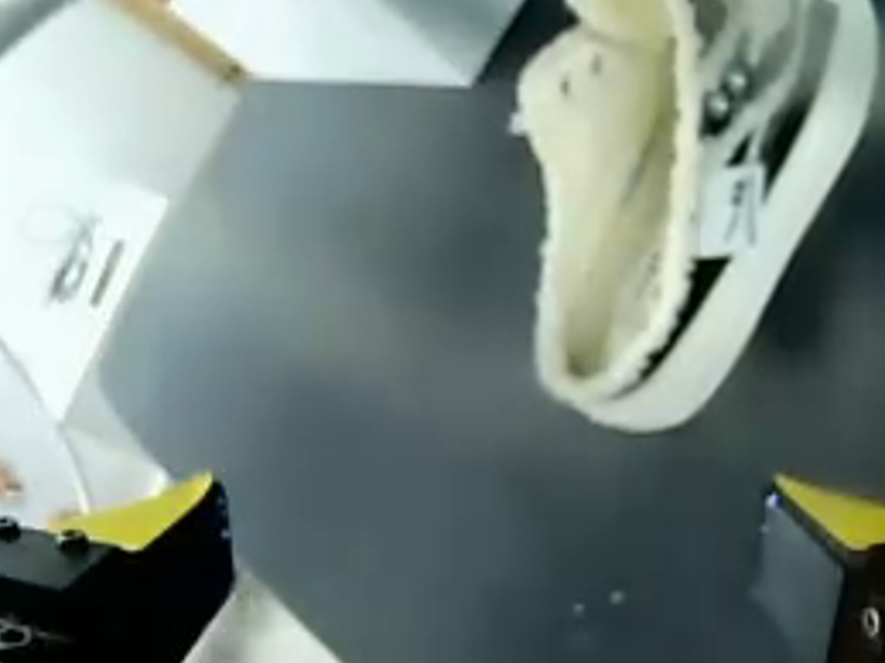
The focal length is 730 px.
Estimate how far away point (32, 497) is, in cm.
142.0
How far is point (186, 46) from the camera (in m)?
1.448
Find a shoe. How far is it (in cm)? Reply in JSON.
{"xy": [691, 121], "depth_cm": 24.3}
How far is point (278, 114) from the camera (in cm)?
69.7
